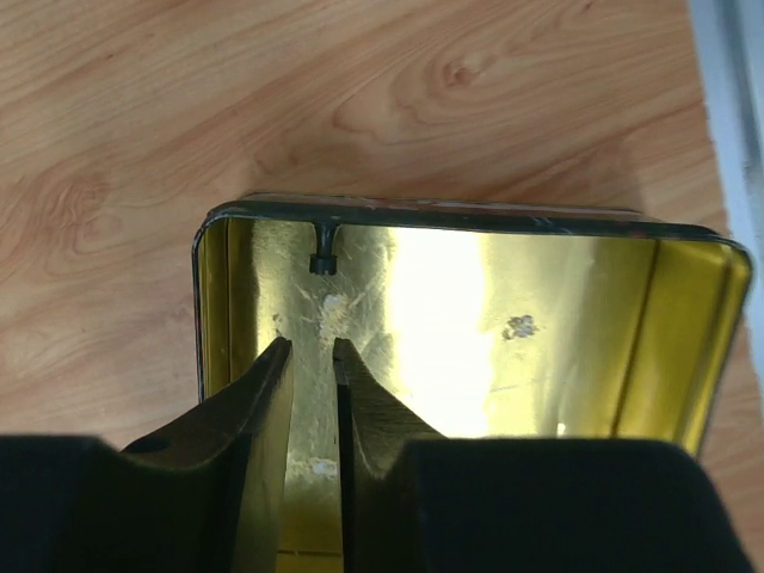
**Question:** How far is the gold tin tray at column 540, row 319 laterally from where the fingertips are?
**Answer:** 0.092m right.

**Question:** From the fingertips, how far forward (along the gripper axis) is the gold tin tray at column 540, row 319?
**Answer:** 0.045m.

